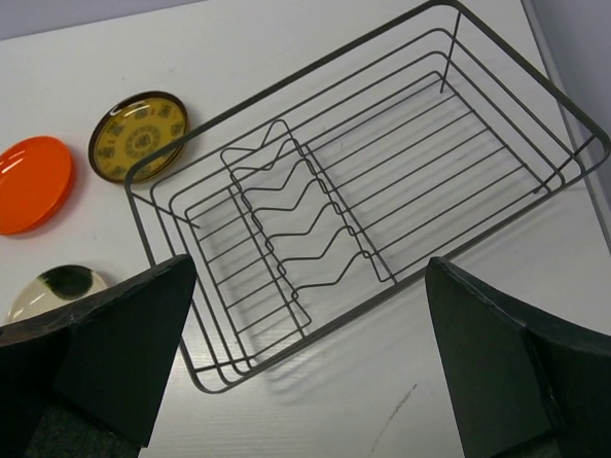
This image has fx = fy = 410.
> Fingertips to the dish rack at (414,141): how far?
0.386 m.
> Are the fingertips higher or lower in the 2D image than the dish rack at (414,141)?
Lower.
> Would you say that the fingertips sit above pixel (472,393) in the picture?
Yes.
